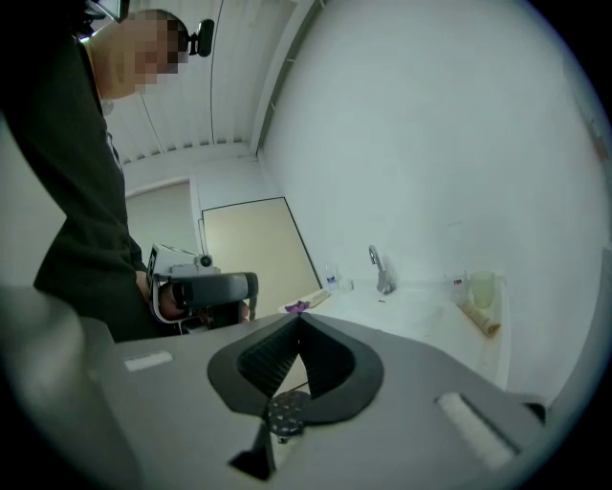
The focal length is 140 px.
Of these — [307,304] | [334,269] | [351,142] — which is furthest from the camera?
[334,269]

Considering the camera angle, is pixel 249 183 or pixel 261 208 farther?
pixel 249 183

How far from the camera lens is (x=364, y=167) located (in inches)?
26.35

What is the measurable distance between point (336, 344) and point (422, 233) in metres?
0.66

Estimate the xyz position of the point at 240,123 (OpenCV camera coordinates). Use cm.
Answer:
(-79.9, -152.2, 145.3)

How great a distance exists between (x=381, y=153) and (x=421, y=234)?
1.353 feet

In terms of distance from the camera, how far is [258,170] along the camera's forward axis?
6.151ft

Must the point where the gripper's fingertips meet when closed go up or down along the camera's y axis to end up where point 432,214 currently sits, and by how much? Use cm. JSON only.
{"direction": "up", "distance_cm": 16.3}

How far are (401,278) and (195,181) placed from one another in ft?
7.58

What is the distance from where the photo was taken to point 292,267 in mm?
1335

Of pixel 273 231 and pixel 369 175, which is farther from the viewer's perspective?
pixel 273 231

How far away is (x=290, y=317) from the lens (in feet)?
0.31

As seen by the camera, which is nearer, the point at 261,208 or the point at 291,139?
the point at 291,139

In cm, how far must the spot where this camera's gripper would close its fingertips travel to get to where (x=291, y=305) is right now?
80.1

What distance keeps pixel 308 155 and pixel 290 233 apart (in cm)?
74.1

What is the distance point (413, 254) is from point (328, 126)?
89.6 cm

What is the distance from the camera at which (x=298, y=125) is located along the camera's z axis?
1033 mm

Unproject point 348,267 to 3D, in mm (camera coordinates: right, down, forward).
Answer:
(311, 168, 959)

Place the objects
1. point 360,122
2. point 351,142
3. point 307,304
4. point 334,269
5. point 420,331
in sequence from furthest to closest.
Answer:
point 334,269 > point 307,304 > point 351,142 > point 360,122 > point 420,331

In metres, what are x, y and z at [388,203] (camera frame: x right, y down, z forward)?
(0.405, -0.188, 0.614)

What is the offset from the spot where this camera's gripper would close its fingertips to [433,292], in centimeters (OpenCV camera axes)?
(54.2, 15.0, 35.0)

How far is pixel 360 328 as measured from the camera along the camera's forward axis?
0.248ft

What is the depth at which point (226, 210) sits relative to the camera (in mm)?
1323

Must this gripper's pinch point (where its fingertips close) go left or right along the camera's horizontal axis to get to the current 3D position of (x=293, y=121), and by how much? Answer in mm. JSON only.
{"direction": "left", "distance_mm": 83}

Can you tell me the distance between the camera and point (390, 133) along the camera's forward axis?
0.49m

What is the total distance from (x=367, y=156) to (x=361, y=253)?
538 mm

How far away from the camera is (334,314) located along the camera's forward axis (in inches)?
29.37
